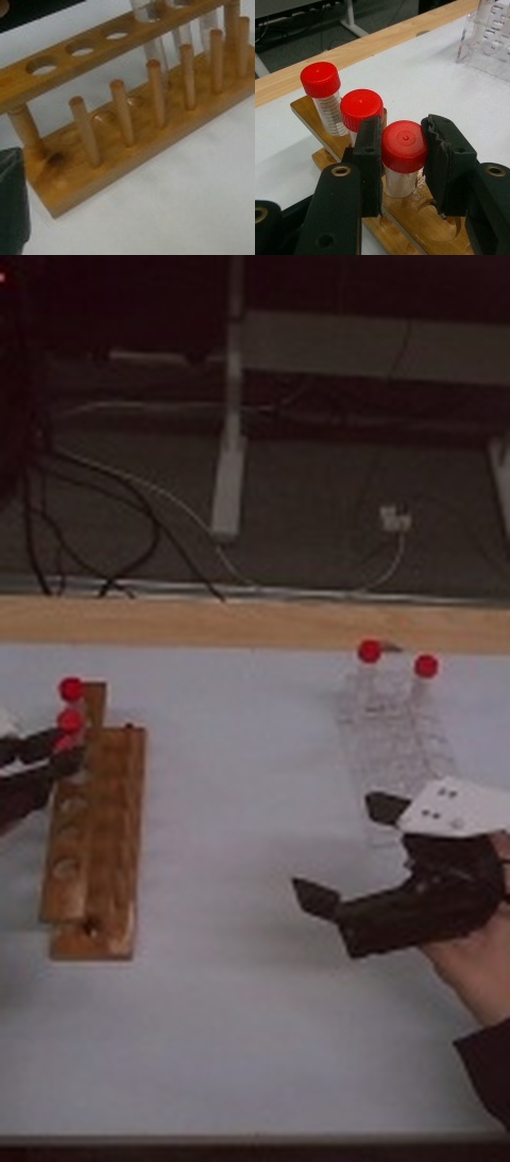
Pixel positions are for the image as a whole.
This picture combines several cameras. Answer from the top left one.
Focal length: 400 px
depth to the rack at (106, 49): 28.3 cm
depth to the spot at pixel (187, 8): 31.1 cm
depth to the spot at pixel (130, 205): 28.6 cm
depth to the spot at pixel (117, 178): 30.5 cm
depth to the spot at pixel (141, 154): 30.6 cm
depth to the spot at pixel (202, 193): 28.3 cm
